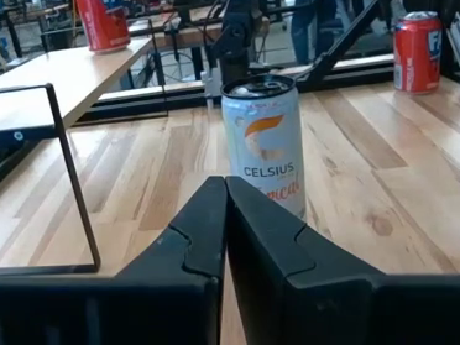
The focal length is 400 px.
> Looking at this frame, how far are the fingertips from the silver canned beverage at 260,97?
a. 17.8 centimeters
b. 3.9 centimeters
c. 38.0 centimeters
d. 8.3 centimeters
a. 17.8 centimeters
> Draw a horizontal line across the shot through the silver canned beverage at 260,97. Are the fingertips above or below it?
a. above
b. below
b. below
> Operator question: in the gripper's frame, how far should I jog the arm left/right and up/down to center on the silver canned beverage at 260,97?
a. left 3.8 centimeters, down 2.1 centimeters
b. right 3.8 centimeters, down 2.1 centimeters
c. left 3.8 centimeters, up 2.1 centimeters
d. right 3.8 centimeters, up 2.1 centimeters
b. right 3.8 centimeters, down 2.1 centimeters
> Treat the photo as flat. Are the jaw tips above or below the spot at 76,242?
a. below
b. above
b. above
